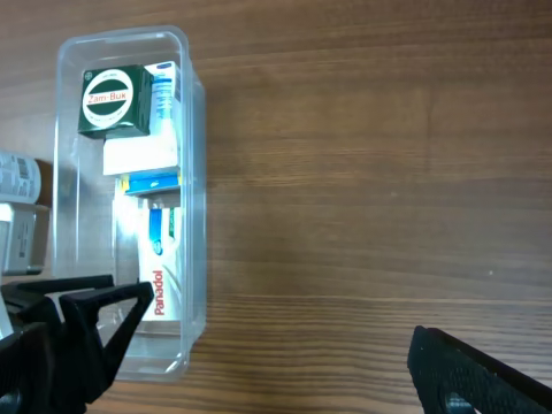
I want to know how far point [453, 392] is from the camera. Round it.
Close to 8 cm.
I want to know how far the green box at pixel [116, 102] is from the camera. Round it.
Close to 33 cm.
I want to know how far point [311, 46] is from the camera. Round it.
Close to 42 cm.
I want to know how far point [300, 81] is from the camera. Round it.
Close to 42 cm.
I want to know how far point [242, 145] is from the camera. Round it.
Close to 42 cm.
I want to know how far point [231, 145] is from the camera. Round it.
Close to 42 cm.
